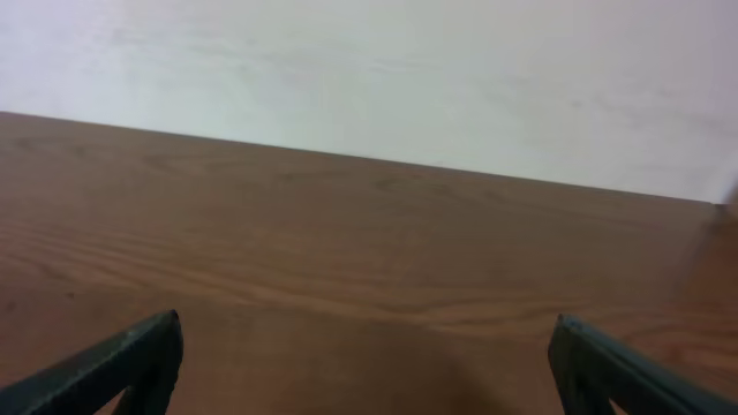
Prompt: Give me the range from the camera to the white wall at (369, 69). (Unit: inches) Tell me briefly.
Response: I'd estimate 21.5 inches.

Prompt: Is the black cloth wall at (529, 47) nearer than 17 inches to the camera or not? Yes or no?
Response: No black cloth wall in view, so I can't say.

